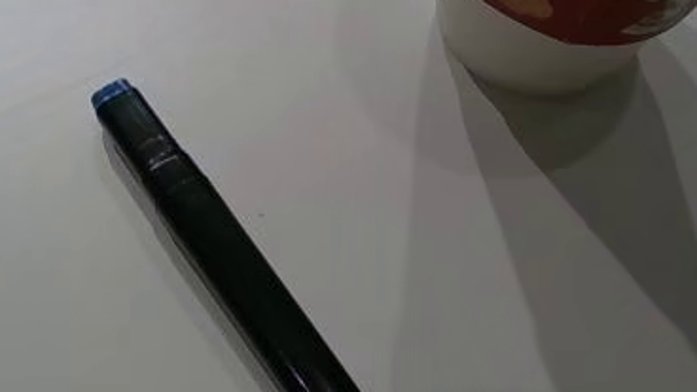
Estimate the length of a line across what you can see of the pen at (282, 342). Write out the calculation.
Physical span ≈ 1.7 cm
Endpoints: (258, 360), (311, 323)
Span in the image = √((311 − 258)² + (360 − 323)²) = 65 px
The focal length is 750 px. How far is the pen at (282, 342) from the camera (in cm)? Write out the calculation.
Distance = focal length × physical span ÷ span in the image = 750 × 1.7 ÷ 65 = 19.6 cm
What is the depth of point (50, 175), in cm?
22.4
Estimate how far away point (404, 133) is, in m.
0.236
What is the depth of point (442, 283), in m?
0.223
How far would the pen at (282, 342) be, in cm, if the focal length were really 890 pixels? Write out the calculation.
Distance = focal length × physical span ÷ span in the image = 890 × 1.7 ÷ 65 = 23.3 cm
